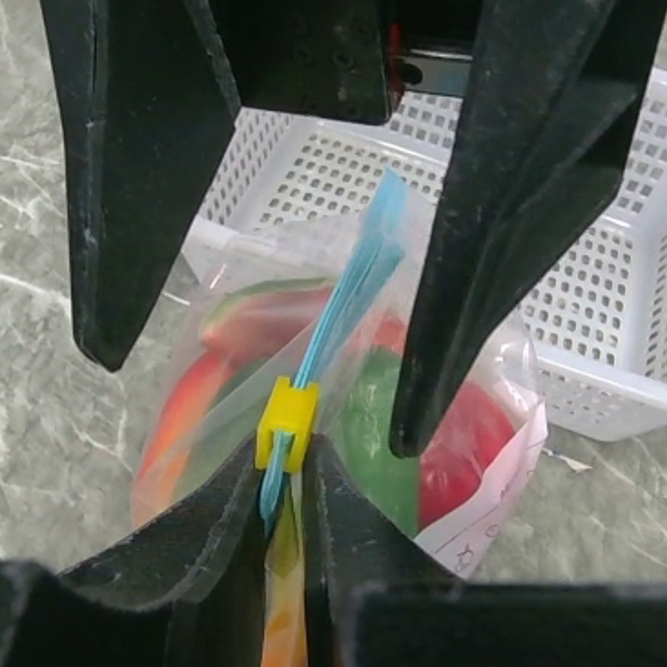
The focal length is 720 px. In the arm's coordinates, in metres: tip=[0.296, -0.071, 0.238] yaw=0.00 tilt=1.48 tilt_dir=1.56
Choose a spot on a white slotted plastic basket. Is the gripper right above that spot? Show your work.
White slotted plastic basket: at (660, 323)
Spot straight below the gripper: (288, 448)
Error right in the picture ≈ 0.240 m
Error up in the picture ≈ 0.210 m
Picture right, in the arm's axes = (cos(yaw), sin(yaw)) = (cos(0.00), sin(0.00)) = (1.000, 0.000)
Picture up, in the arm's axes = (-sin(yaw), cos(yaw)) = (0.000, 1.000)
Move = error right × picture right + error up × picture up = 0.240 × (1.000, 0.000) + 0.210 × (0.000, 1.000) = (0.240, 0.210) m
Goal = tip + move = (0.296, -0.071) + (0.240, 0.210) = (0.536, 0.139) m
Distance to move = √(0.240² + 0.210²) = 0.319 m
Lined up (within 0.02 m)? 0.319 ≥ 0.02, so no
